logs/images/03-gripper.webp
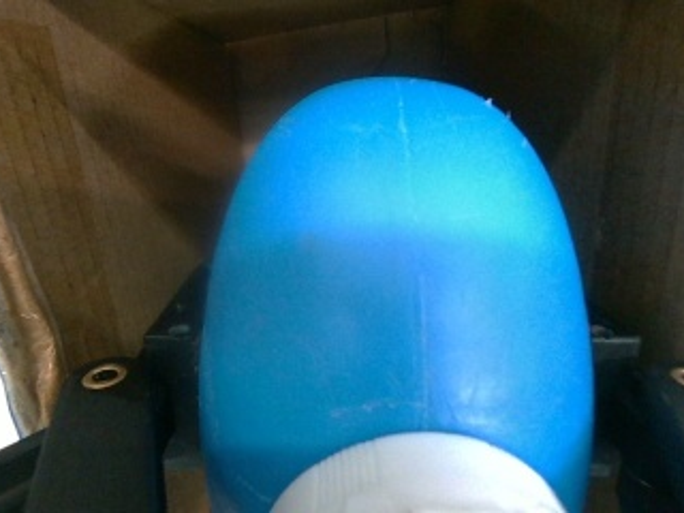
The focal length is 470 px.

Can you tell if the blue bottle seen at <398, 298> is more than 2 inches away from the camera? Yes.
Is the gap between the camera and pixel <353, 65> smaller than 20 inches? Yes.
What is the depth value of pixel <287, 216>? 2.7 inches.
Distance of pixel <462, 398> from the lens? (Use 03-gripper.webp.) 2.4 inches.
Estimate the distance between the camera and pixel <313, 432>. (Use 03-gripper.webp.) 2.4 inches.
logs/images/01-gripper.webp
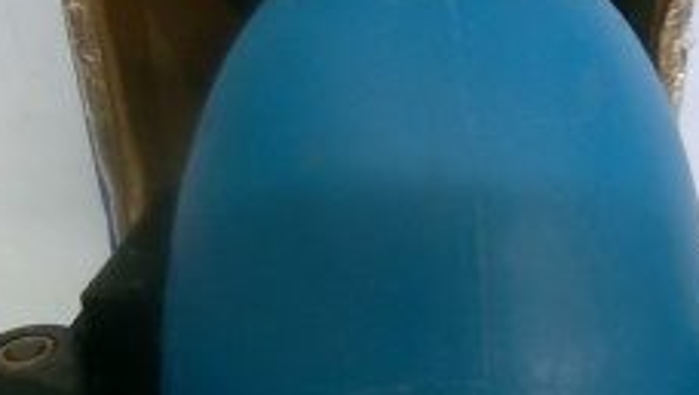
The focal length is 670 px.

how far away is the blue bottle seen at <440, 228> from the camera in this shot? 2.6 inches.
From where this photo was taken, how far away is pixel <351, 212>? 2.6 inches.
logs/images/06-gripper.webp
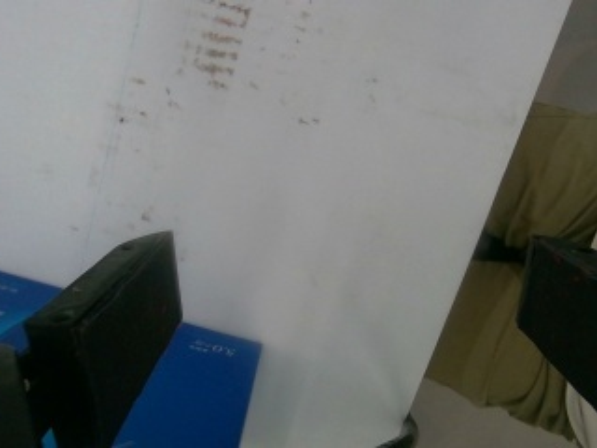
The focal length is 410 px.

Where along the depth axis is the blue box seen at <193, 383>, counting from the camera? 10.3 inches.
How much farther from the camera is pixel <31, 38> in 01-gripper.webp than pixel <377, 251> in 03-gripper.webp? 8.5 inches.
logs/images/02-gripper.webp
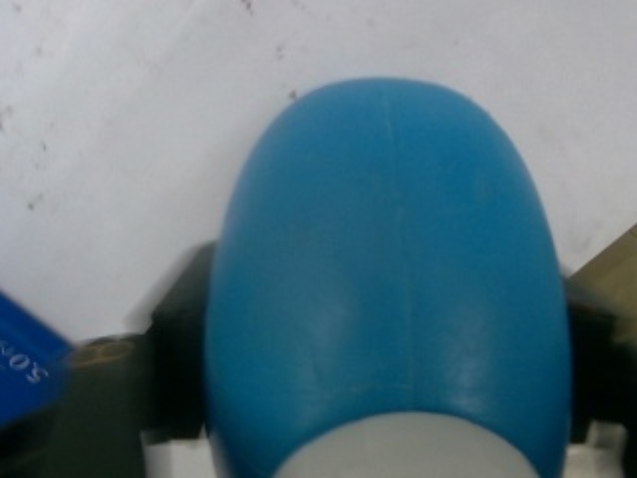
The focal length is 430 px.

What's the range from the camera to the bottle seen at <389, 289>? 2.6 inches.
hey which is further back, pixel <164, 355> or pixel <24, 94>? Pixel <24, 94>.
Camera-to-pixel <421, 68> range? 7.8 inches.
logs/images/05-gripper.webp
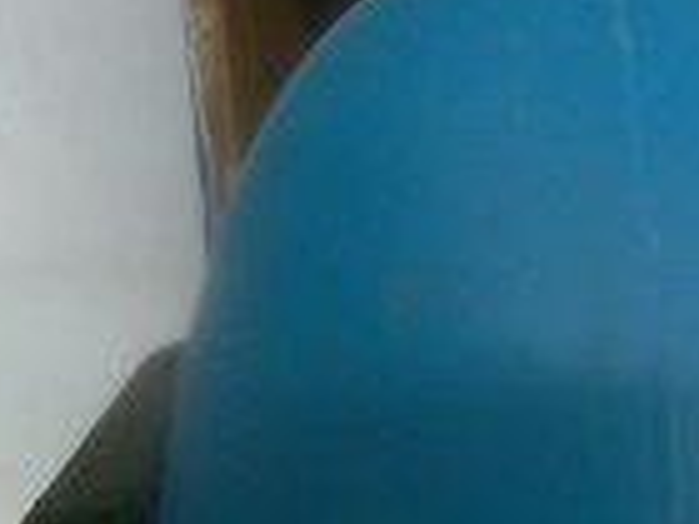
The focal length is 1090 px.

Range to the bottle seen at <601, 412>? 2.5 inches.
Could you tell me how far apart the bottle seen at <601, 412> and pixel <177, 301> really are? 12.6 inches.
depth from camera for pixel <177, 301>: 14.8 inches.
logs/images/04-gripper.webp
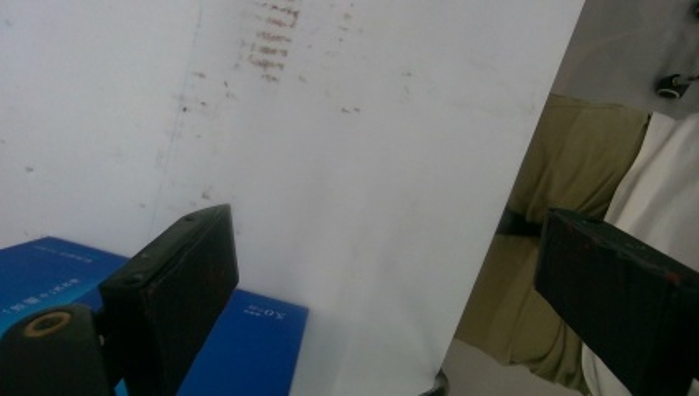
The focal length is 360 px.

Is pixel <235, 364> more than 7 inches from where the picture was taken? Yes.
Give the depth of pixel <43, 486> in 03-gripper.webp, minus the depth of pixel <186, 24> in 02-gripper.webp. -5.6 inches.
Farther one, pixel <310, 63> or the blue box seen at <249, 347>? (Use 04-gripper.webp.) Pixel <310, 63>.
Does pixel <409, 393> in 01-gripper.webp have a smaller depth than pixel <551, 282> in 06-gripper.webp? Yes.
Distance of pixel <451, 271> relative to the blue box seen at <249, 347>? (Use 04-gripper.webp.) 7.4 inches.
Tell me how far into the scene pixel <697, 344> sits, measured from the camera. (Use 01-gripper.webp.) 2.8 inches.
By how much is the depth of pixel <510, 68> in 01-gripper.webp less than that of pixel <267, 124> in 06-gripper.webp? 9.4 inches.
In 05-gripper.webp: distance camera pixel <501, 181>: 2.8 inches.
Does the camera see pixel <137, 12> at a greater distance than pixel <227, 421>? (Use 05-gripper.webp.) Yes.
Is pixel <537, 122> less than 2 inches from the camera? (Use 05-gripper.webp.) No.
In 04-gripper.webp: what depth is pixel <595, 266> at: 3.0 inches.
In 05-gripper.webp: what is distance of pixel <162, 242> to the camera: 14.7 inches.
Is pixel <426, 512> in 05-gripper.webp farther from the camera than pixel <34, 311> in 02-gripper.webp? No.
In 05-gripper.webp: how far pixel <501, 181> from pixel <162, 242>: 12.2 inches.
